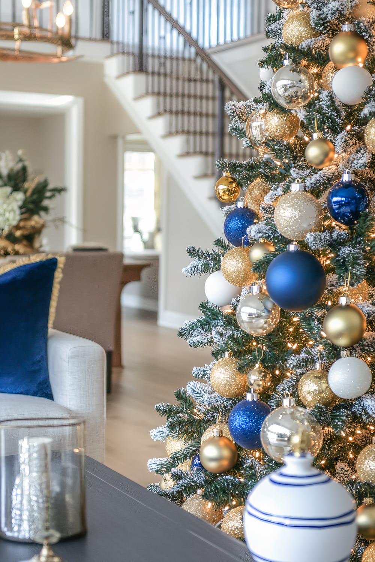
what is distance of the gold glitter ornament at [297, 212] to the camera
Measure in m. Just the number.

1.770

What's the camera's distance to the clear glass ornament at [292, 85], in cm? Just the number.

184.0

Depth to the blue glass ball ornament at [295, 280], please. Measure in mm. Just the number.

1715

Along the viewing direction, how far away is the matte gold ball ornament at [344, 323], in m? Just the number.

1.726

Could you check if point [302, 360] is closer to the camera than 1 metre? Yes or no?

no

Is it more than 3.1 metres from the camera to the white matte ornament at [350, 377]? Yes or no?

no

